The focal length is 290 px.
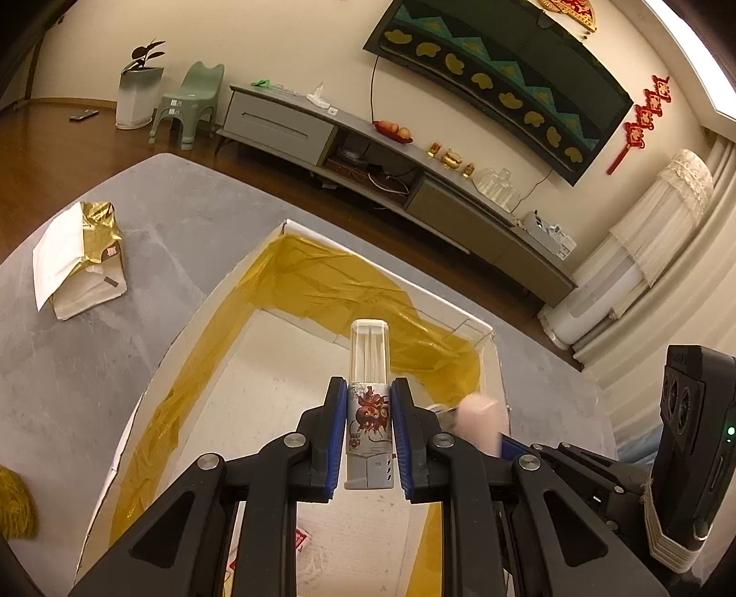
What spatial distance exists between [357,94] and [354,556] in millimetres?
1793

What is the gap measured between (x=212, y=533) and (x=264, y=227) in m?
0.413

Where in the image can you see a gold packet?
[84,264]

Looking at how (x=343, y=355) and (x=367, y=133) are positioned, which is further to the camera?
(x=367, y=133)

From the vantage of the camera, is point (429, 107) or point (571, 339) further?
point (571, 339)

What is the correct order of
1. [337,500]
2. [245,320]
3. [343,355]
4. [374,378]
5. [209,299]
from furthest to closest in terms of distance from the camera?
[343,355], [245,320], [337,500], [209,299], [374,378]

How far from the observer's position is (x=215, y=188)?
1.354 feet

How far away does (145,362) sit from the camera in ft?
0.661

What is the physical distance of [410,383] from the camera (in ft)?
1.066

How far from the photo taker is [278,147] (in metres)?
1.274

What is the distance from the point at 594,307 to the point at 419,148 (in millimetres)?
1494

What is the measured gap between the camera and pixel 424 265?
1468mm

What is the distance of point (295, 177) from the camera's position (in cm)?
152.1

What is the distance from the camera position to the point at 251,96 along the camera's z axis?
108.7 cm

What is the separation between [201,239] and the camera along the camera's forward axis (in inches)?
12.93

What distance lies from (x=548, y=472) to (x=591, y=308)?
1977 mm

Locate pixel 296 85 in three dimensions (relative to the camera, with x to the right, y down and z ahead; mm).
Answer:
(-414, -1258, 1293)

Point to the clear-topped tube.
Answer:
(370, 415)

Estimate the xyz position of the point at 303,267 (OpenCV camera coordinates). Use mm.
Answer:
(-58, -28, 252)
